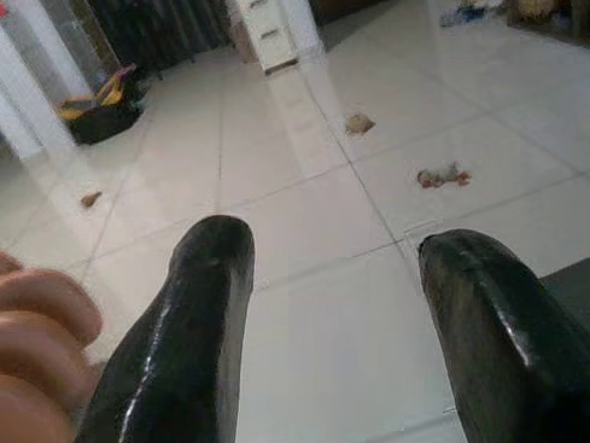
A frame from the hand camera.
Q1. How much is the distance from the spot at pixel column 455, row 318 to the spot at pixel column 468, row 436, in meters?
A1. approximately 0.019 meters

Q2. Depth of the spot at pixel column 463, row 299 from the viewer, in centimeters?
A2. approximately 8.3 centimeters

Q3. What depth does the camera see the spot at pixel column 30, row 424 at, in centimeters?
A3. approximately 97.4 centimeters

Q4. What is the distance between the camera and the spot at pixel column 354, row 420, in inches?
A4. approximately 36.5 inches

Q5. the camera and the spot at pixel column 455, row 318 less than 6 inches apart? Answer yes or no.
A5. yes

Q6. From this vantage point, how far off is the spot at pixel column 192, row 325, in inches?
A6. approximately 2.6 inches

